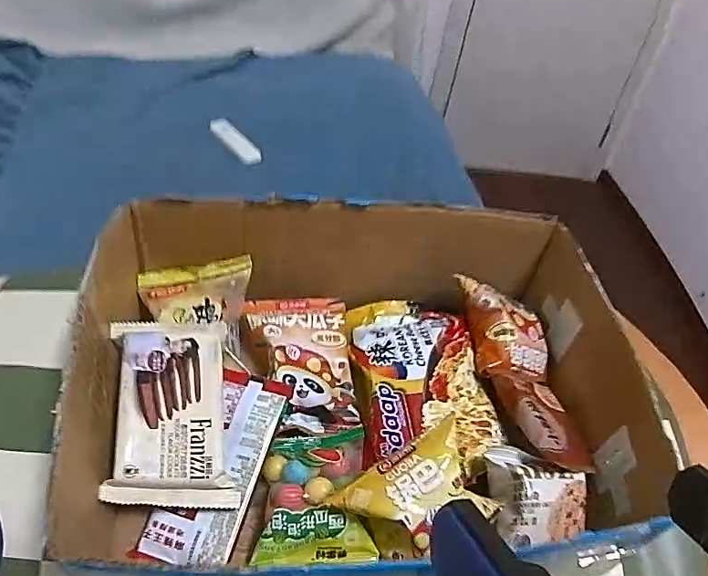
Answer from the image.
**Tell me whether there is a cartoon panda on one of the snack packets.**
Yes, one of the packets shows a cartoon panda.

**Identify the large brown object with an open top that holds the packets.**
A cardboard box

**Need depth of the noodle bag at pixel (440, 382) from the camera.**
38.9 cm

**Is it the open cardboard box at pixel (301, 241) or the white Franzzi biscuit pack at pixel (169, 424) that's farther from the camera?**
the open cardboard box

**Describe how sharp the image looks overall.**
Slightly soft and grainy

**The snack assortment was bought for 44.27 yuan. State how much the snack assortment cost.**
The snack assortment cost 44.27 yuan.

**At what distance from the camera does the blue sheet at pixel (210, 109) appear?**
127.0 cm

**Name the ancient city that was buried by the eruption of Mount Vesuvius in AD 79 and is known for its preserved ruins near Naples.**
The city was Pompeii.

